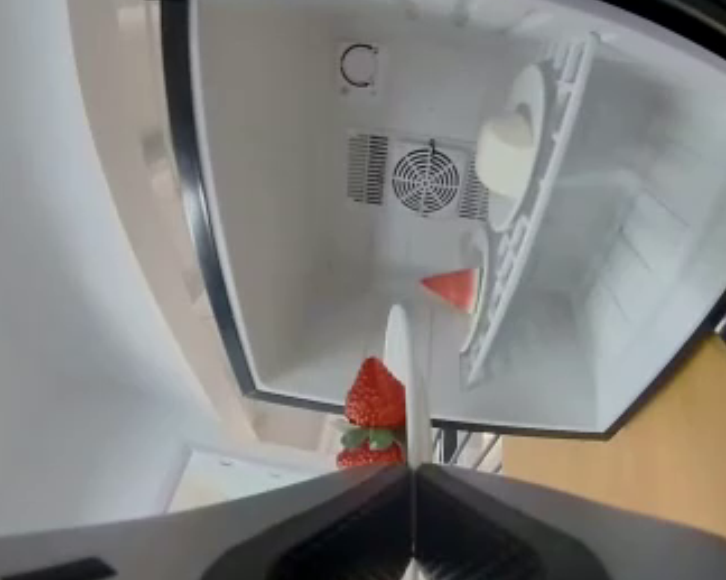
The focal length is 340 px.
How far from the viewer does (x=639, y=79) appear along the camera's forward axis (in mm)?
256

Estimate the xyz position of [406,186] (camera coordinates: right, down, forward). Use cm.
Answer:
(5.2, -12.6, 40.3)

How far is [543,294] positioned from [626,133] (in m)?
0.252

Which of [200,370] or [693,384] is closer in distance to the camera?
[693,384]

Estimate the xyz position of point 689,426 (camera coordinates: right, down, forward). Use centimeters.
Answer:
(32.3, 13.8, 23.2)

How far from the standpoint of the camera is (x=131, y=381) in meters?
2.175

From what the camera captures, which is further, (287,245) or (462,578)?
(287,245)

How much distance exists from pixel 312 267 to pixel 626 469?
47.9cm

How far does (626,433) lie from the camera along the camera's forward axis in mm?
328

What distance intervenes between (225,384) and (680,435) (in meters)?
2.269

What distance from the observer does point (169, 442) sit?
79.79 inches

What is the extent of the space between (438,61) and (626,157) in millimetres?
248

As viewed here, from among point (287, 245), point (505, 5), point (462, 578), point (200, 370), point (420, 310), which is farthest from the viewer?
point (200, 370)

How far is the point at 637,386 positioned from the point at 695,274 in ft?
0.427

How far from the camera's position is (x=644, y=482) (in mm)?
273

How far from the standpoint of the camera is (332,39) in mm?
317

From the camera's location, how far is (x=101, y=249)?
1.322 meters

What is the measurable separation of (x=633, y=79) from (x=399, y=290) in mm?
400

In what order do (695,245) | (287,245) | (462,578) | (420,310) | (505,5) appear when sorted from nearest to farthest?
1. (462,578)
2. (505,5)
3. (695,245)
4. (287,245)
5. (420,310)

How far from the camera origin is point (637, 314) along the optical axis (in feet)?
0.959

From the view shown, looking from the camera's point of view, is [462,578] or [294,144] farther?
[294,144]

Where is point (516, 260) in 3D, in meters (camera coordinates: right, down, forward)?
(0.124, -0.025, 0.258)

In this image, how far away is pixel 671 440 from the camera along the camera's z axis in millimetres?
252
